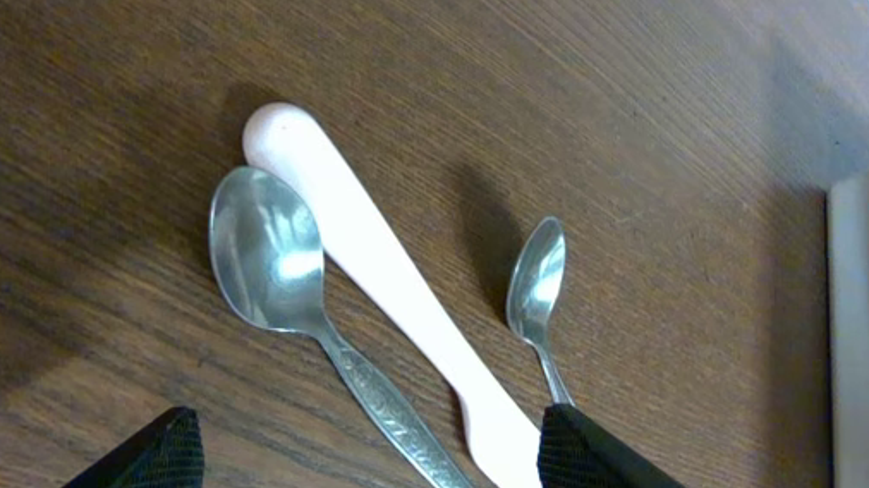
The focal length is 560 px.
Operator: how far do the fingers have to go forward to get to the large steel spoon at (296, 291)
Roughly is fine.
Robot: Along the gripper's pointing direction, the large steel spoon at (296, 291) lies ahead of the fingertips by 4 cm.
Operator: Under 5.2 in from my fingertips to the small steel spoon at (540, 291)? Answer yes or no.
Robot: yes
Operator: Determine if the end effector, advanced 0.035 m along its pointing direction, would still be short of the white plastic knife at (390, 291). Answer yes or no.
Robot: yes
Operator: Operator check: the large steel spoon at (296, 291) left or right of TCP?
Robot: In the photo, the large steel spoon at (296, 291) is found to the left of the gripper.
